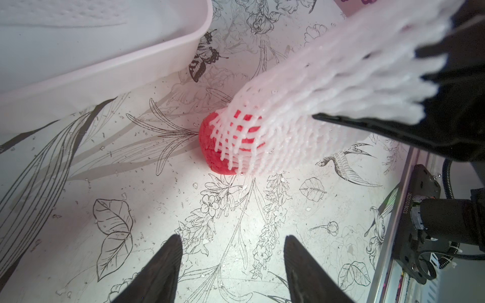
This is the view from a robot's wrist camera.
How far ahead, along the approach direction, is the red apple seen at x=210, y=141 from the gripper fingers?
[1] 27.6 cm
[2] 7.9 cm
[3] 14.8 cm
[4] 51.7 cm
=> [2]
So is the red apple seen at x=210, y=141 left of the fingers, or right of them?
[1] right
[2] left
=> [2]
